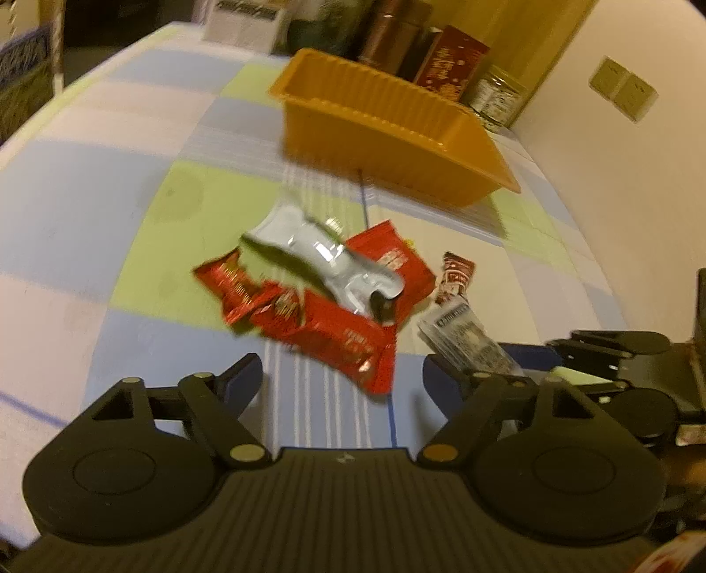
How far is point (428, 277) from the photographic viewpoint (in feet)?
0.726

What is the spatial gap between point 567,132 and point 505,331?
1.915 ft

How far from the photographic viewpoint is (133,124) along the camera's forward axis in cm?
25.0

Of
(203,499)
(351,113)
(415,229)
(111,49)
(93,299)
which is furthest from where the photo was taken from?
(111,49)

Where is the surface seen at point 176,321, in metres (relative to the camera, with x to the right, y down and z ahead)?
(-0.096, 0.024, 0.170)

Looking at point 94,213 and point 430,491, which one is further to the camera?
point 94,213

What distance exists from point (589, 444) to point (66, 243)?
27.3 cm

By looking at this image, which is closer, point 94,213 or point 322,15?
point 94,213

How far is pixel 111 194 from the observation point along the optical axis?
0.651 feet

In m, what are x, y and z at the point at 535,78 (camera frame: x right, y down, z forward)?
(0.472, -0.500, 0.605)

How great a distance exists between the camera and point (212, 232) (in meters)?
0.217

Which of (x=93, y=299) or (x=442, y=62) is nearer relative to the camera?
(x=93, y=299)

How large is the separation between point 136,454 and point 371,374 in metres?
0.140

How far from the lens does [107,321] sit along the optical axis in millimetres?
151

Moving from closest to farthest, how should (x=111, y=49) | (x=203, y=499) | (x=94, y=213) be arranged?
(x=203, y=499), (x=94, y=213), (x=111, y=49)

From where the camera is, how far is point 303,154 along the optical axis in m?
0.313

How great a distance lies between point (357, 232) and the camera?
10.80 inches

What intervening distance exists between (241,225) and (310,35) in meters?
0.453

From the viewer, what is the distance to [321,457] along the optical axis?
60 mm

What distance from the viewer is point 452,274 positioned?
265mm

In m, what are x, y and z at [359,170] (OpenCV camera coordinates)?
(0.016, -0.113, 0.331)

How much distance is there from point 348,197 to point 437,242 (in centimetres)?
9.5

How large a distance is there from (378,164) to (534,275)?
22.1 centimetres
